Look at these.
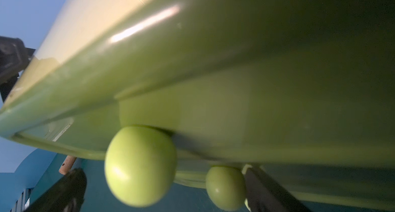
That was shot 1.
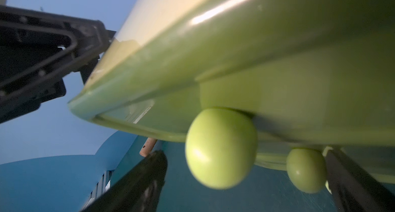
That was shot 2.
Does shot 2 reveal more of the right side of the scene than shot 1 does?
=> no
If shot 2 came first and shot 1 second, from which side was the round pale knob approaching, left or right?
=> right
